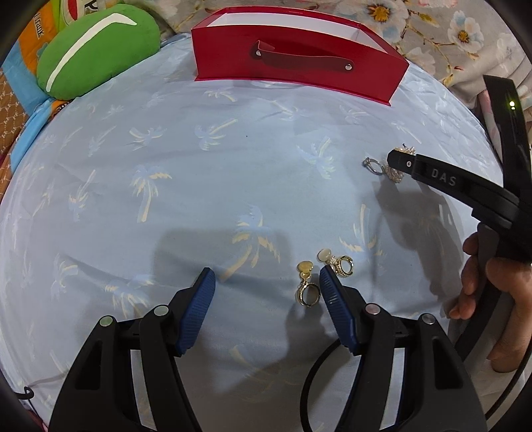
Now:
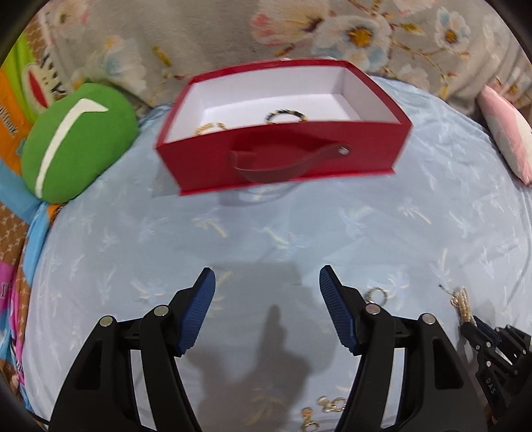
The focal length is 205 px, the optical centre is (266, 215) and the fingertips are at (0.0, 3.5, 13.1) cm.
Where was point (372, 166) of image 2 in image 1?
[371, 93]
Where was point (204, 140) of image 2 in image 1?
[235, 30]
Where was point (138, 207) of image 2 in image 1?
[151, 88]
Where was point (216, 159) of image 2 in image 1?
[240, 49]
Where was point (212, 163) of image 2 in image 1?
[235, 51]
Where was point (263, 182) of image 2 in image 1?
[276, 77]
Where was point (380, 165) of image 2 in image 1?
[378, 95]
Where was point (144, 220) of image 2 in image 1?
[155, 93]
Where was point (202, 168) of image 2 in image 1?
[225, 55]
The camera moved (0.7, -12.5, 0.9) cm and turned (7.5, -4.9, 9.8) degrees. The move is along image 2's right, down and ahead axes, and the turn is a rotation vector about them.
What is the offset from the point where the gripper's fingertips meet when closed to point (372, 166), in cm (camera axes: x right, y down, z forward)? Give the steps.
In image 1: (371, 93)
Lens distortion: too large to triangulate
Estimated depth ≈ 25.7 cm
Right of the camera ≈ 15.1 cm
Down from the camera ≈ -7.0 cm
From the fingertips = (right, down, depth) − fingertips = (15.1, -7.0, 25.7) − (0.0, 3.5, 13.1) = (15.1, -10.5, 12.6) cm
Between the fingers? no
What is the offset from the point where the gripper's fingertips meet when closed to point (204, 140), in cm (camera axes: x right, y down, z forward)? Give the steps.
In image 1: (235, 30)
Lens distortion: too large to triangulate
Estimated depth ≈ 20.7 cm
Right of the camera ≈ -6.8 cm
Down from the camera ≈ -8.2 cm
From the fingertips = (right, down, depth) − fingertips = (-6.8, -8.2, 20.7) − (0.0, 3.5, 13.1) = (-6.8, -11.7, 7.6) cm
Between the fingers? no
